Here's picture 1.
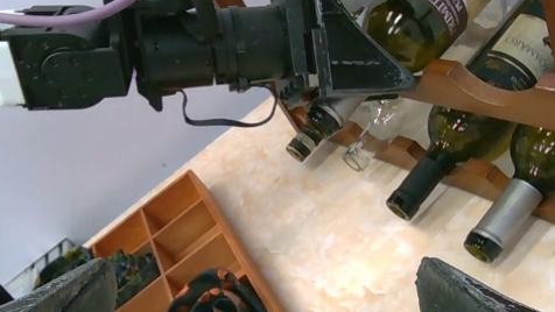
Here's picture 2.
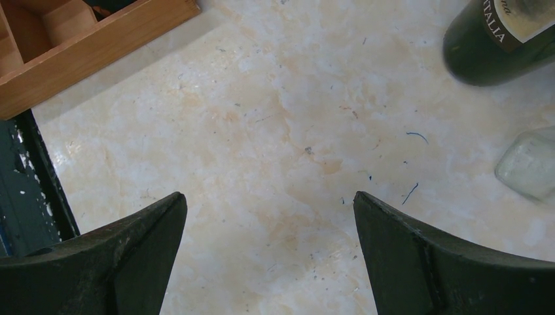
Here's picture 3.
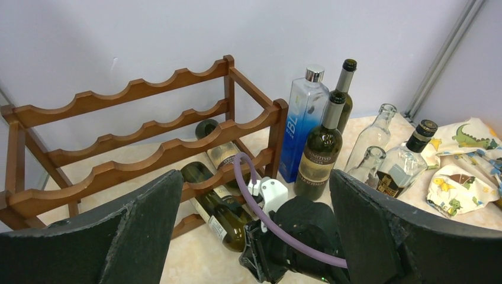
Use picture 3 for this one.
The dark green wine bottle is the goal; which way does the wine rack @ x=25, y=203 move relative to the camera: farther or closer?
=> farther
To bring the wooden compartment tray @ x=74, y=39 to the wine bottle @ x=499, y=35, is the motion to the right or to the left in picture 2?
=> right
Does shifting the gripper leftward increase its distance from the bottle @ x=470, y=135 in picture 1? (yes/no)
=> yes
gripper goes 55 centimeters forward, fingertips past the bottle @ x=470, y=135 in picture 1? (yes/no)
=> yes
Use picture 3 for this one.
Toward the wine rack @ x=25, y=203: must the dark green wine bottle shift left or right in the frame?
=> left
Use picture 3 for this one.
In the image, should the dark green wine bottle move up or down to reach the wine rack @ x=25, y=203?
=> down
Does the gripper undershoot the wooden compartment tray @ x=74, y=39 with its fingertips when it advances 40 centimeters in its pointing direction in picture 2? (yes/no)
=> no
